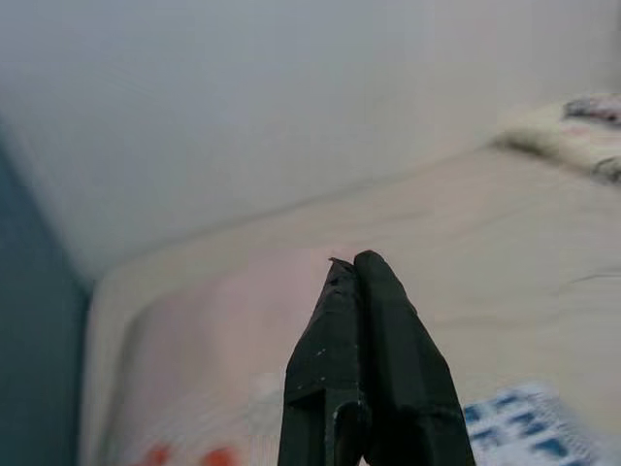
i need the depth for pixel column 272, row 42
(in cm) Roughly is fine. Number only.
86
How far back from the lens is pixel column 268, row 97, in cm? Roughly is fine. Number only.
90
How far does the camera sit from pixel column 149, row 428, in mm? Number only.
399
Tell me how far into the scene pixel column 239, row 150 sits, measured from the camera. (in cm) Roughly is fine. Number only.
92
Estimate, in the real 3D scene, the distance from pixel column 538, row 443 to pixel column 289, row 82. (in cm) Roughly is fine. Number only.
80
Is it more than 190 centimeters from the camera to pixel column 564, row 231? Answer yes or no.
No.
